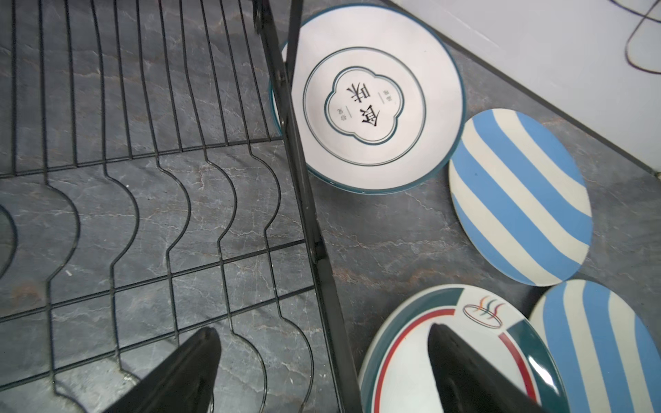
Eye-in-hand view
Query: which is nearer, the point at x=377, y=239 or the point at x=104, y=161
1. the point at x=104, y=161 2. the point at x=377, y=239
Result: 1. the point at x=104, y=161
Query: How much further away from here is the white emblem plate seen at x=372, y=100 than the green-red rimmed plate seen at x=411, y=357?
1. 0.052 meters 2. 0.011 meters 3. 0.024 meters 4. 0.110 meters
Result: 1. 0.052 meters
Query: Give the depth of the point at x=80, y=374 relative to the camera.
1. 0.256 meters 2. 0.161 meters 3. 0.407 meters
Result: 2. 0.161 meters
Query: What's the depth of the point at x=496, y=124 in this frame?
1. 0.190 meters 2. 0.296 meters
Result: 2. 0.296 meters
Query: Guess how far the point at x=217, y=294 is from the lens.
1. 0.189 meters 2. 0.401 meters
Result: 1. 0.189 meters
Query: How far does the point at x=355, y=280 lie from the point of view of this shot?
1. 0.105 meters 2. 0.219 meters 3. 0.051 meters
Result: 2. 0.219 meters
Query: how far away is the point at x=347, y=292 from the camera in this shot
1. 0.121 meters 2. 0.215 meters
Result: 2. 0.215 meters
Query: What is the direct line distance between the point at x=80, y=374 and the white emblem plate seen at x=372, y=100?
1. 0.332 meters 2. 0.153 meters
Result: 1. 0.332 meters
